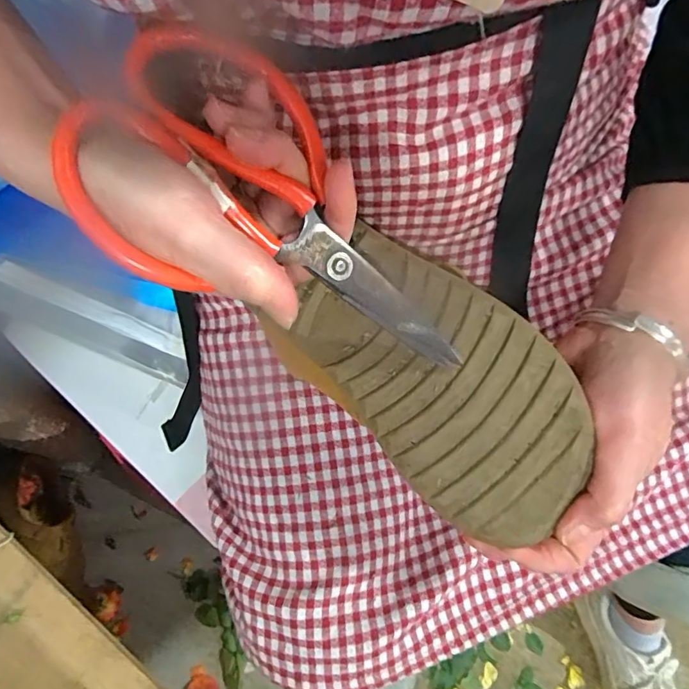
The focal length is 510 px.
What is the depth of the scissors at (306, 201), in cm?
21.4
